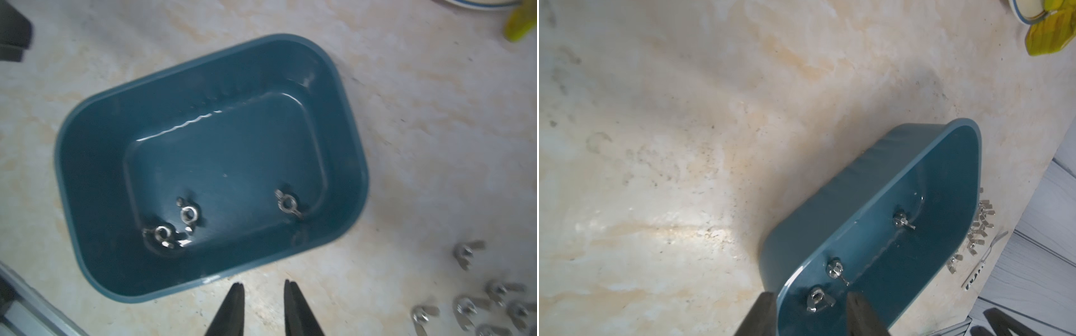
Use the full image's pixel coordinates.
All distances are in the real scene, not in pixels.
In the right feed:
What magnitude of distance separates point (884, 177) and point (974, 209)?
162mm

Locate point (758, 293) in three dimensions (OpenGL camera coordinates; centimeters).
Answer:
(-4.9, -11.6, -20.5)

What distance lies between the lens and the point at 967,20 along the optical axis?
0.246 metres

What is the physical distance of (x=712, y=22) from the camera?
12.9 centimetres

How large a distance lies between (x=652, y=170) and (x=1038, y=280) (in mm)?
899

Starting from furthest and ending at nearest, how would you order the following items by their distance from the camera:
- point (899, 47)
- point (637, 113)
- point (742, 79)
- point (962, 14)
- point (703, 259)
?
1. point (962, 14)
2. point (899, 47)
3. point (703, 259)
4. point (742, 79)
5. point (637, 113)

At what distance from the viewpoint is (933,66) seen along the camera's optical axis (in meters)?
0.239

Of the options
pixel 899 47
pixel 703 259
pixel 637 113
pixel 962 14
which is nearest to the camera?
pixel 637 113

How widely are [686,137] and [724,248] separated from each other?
8.9cm

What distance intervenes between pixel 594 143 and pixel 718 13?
0.099m

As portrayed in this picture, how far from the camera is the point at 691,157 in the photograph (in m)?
0.143

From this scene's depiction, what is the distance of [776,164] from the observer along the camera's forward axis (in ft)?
0.579

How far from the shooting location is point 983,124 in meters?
0.334

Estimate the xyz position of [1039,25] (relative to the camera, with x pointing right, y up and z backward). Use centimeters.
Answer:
(29.3, 16.9, -28.2)

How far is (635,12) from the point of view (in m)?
0.112

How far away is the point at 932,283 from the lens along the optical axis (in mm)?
420

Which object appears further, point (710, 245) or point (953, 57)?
point (953, 57)

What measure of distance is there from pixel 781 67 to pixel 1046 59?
49.2 cm

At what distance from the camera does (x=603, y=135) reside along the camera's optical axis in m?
0.117

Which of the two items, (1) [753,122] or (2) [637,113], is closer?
(2) [637,113]

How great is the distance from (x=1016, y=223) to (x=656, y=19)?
0.845 meters

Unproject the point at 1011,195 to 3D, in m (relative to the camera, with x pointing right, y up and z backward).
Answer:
(0.476, -0.061, -0.505)

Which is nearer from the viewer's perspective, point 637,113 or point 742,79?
point 637,113
